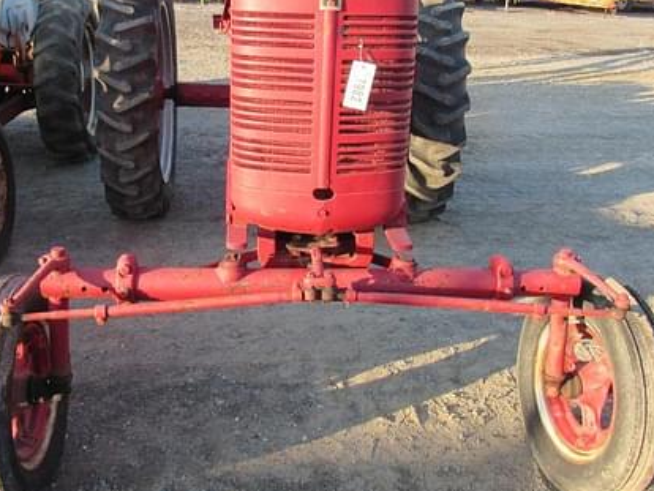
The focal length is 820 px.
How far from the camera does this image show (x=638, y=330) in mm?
2638

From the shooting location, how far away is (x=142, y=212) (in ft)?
16.3

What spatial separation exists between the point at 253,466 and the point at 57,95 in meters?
3.65

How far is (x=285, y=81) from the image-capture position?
278 centimetres

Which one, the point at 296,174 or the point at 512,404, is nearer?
the point at 296,174

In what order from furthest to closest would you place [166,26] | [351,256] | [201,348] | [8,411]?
[166,26], [201,348], [351,256], [8,411]

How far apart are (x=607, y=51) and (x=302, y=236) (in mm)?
13849

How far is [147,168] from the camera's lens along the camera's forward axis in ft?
15.0

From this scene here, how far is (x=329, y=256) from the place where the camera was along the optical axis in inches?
124

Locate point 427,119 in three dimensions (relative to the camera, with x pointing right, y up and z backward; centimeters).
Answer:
(55, 70, -452)

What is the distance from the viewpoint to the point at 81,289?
2614 millimetres

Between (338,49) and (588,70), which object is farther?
(588,70)

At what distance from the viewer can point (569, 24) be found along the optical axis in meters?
20.6

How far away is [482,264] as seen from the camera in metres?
4.79

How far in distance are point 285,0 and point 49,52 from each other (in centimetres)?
339

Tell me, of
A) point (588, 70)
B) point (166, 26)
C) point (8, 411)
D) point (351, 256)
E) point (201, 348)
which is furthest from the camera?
point (588, 70)

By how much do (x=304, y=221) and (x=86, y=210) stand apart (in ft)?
9.64

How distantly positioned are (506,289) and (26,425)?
5.51ft

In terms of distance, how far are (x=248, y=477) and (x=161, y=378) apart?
2.58ft

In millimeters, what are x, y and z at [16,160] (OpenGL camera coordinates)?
(-2537, 697, -6632)

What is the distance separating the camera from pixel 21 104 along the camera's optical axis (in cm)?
605

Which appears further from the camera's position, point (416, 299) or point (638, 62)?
point (638, 62)

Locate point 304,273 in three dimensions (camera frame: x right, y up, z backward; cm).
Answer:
(-8, -9, -269)
